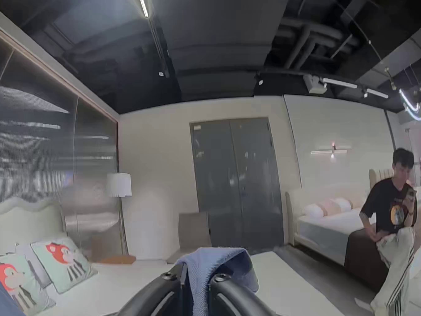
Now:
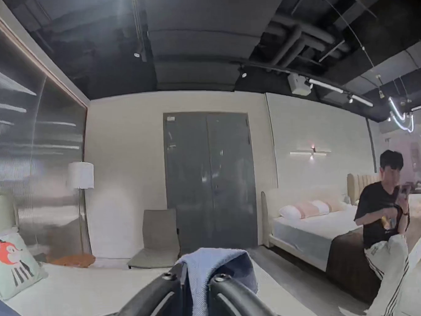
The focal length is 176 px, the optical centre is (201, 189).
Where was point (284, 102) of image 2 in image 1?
[302, 103]
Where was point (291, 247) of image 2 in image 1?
[314, 243]
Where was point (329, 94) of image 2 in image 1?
[345, 90]
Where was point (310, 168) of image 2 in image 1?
[332, 166]
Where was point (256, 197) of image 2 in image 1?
[281, 197]
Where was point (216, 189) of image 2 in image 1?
[243, 191]
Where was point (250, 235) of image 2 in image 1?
[277, 234]
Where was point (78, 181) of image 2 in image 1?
[116, 190]
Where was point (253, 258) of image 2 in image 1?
[279, 254]
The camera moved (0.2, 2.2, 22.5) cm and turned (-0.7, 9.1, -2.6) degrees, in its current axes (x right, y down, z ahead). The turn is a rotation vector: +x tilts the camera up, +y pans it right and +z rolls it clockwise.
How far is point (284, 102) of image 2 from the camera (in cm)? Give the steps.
Match in image 1: (302, 103)
Lens distortion: too large to triangulate
Estimated depth ~ 292.8 cm
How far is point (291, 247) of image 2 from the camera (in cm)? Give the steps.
Match in image 1: (314, 243)
Lens distortion: too large to triangulate
Estimated depth ~ 199.5 cm
